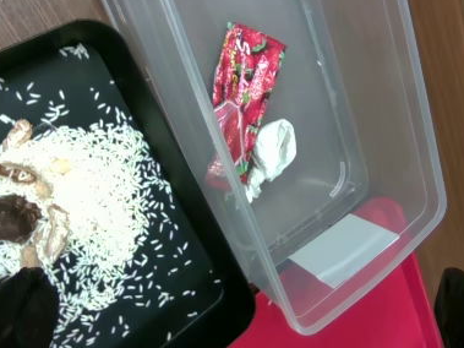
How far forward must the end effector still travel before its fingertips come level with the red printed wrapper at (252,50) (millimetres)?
Approx. 264 millimetres.
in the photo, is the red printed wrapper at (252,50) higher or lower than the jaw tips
Higher.
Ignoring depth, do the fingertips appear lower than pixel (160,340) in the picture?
No.
